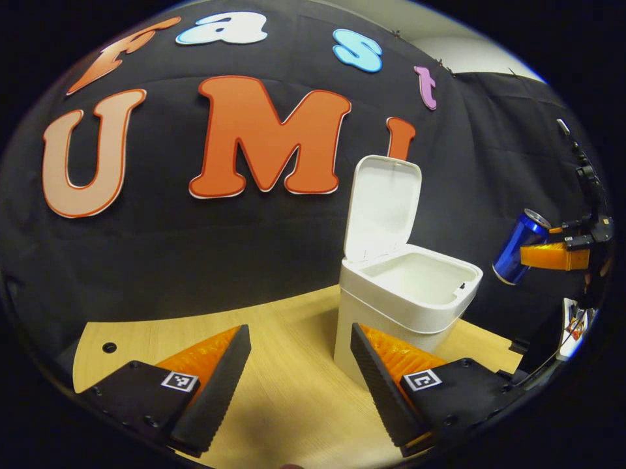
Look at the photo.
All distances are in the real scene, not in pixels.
how far apart the spot at [149, 166] and the spot at [261, 84]
30.1 centimetres
Range to the spot at [398, 110]?
56.9 centimetres
For this image, determine the depth of the spot at [261, 84].
32.6 centimetres
If I'm looking through this camera, how far away is the spot at [288, 320]?
51.6 centimetres
